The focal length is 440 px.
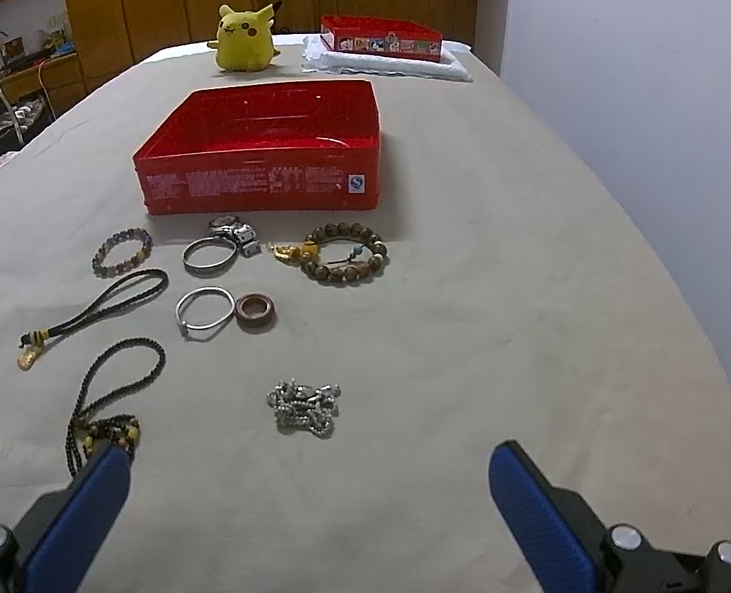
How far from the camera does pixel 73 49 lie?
6.246ft

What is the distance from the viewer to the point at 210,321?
311 millimetres

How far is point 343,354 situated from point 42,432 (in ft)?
0.729

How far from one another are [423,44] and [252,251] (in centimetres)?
74.9

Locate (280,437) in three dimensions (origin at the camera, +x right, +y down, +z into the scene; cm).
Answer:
(-5.0, 8.4, 24.7)

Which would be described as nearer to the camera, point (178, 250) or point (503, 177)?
point (178, 250)

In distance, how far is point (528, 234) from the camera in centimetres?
41.6

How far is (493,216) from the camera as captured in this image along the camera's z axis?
1.423 ft

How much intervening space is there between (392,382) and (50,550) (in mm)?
238

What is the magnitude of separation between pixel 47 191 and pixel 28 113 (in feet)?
7.447

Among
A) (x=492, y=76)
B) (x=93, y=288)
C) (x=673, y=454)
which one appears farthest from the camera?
(x=492, y=76)

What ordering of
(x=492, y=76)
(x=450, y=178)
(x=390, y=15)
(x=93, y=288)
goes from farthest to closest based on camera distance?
(x=390, y=15), (x=492, y=76), (x=450, y=178), (x=93, y=288)

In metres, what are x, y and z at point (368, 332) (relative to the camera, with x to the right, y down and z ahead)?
(0.002, 0.026, 0.311)

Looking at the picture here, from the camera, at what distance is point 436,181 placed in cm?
47.9

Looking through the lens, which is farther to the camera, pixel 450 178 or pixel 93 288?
pixel 450 178

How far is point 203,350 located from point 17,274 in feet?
0.856

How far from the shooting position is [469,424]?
0.855 ft

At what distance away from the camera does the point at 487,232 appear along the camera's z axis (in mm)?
412

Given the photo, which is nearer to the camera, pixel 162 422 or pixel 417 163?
pixel 162 422

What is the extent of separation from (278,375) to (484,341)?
149 mm

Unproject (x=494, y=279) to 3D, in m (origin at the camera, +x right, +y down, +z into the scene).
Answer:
(0.110, -0.016, 0.362)

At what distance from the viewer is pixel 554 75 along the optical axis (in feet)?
5.113

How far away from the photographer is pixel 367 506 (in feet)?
0.719
